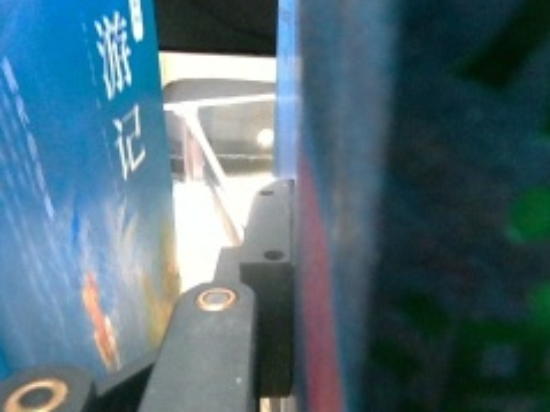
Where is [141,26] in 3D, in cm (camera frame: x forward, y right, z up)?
(18.3, -4.9, 6.6)

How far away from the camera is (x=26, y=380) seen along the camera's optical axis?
0.06 m

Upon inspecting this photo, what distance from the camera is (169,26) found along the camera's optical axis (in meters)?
0.88

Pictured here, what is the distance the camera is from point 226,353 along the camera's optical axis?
2.74 inches

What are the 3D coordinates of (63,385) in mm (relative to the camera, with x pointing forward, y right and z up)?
(64, -27, -23)

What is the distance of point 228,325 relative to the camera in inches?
2.95

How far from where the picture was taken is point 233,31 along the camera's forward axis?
0.90 meters

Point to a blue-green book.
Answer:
(491, 210)

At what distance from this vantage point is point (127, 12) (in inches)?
6.61

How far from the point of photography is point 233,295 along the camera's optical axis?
82mm

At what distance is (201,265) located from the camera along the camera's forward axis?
1.135 feet
